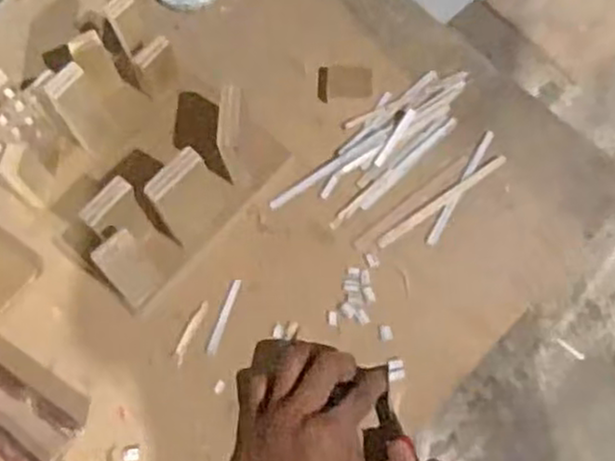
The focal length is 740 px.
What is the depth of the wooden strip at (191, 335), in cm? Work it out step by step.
Opposite edges: (205, 300), (176, 359)
Real size ≈ 5.0 cm
Size in the image = √((205 − 176)² + (359 − 300)²) = 66 px
Depth = focal length × real size ÷ size in the image = 740 × 5.0 ÷ 66 = 56.1 cm
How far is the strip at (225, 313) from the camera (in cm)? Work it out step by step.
Opposite edges: (237, 279), (209, 355)
Real size ≈ 6.2 cm
Size in the image = √((237 − 209)² + (355 − 279)²) = 81 px
Depth = focal length × real size ÷ size in the image = 740 × 6.2 ÷ 81 = 56.6 cm
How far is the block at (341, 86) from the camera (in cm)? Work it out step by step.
Opposite edges: (317, 84), (372, 84)
Real size ≈ 4.7 cm
Size in the image = 372 − 317 = 55 px
Depth = focal length × real size ÷ size in the image = 740 × 4.7 ÷ 55 = 63.2 cm
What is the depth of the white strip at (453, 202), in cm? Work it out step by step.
Opposite edges: (491, 131), (427, 245)
Real size ≈ 10.5 cm
Size in the image = √((491 − 427)² + (245 − 131)²) = 131 px
Depth = focal length × real size ÷ size in the image = 740 × 10.5 ÷ 131 = 59.3 cm
